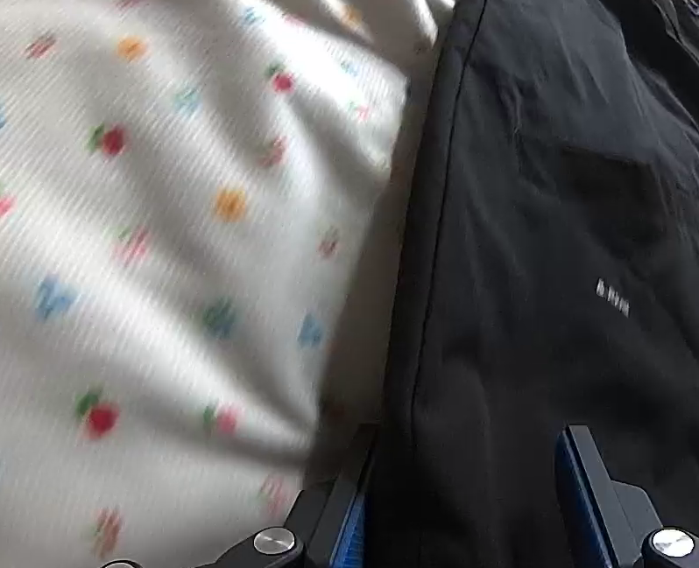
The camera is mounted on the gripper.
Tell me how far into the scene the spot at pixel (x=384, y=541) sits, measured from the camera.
approximately 3.8 inches

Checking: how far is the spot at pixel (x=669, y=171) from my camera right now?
approximately 9.5 inches

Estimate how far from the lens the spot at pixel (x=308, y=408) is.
approximately 4.3 inches

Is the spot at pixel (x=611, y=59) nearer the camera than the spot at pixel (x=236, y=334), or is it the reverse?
the spot at pixel (x=236, y=334)

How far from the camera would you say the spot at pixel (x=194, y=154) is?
approximately 4.5 inches

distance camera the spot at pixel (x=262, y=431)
approximately 4.1 inches

